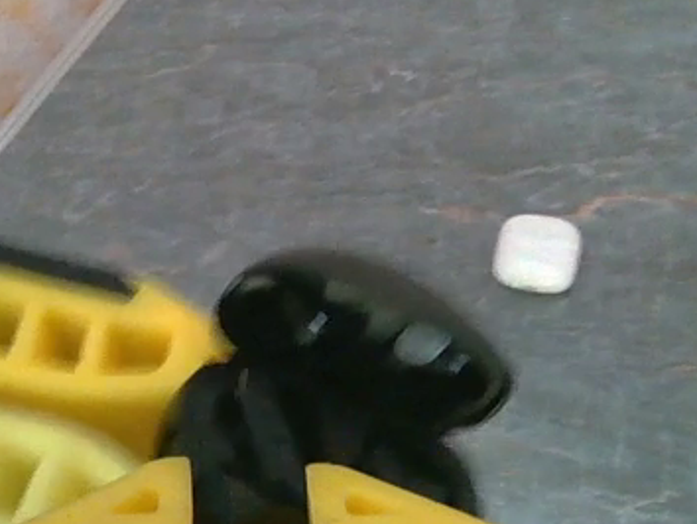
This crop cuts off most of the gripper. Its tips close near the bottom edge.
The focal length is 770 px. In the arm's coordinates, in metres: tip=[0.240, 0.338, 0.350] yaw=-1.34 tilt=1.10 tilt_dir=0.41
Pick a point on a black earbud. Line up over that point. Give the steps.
Black earbud: pixel (245, 485)
Spot straight below the gripper: (259, 501)
Error right in the picture ≈ -0.001 m
Error up in the picture ≈ 0.001 m
Picture right, in the arm's axes = (cos(yaw), sin(yaw)) = (cos(-1.34), sin(-1.34)) = (0.229, -0.973)
Picture up, in the arm's axes = (-sin(yaw), cos(yaw)) = (0.973, 0.229)
Move = error right × picture right + error up × picture up = -0.001 × (0.229, -0.973) + 0.001 × (0.973, 0.229) = (0.001, 0.001) m
Target = tip + move = (0.240, 0.338) + (0.001, 0.001) = (0.241, 0.339) m
Length of the move = √(0.001² + 0.001²) = 0.001 m
Lined up to begin with (within 0.02 m)? 0.001 < 0.02, so yes
